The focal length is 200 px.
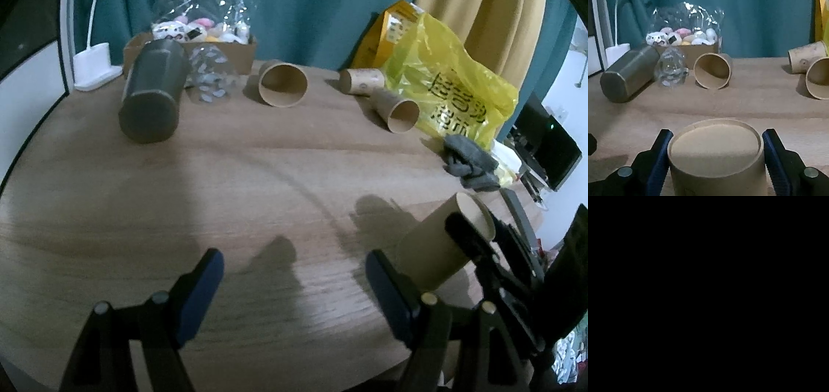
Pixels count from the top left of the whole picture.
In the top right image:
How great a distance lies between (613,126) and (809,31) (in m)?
0.53

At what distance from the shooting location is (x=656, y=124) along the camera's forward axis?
0.30 metres

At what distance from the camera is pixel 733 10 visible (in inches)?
22.56

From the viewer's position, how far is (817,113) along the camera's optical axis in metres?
0.26

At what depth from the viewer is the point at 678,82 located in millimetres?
448

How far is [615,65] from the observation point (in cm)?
37.2

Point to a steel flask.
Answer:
(629, 79)

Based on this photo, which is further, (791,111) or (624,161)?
(791,111)

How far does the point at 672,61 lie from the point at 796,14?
0.36 metres

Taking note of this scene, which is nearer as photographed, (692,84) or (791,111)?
(791,111)

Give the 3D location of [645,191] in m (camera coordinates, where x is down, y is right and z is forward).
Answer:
(0.038, -0.026, 0.073)

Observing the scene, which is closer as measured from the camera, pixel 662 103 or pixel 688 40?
pixel 662 103

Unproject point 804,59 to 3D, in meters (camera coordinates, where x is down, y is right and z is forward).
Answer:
(-0.079, 0.202, 0.385)

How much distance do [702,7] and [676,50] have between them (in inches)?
8.21

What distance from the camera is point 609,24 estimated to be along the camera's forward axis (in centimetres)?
64.7

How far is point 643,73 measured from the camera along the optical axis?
0.41 m

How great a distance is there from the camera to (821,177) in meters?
0.07

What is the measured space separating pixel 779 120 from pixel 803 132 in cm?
4.2
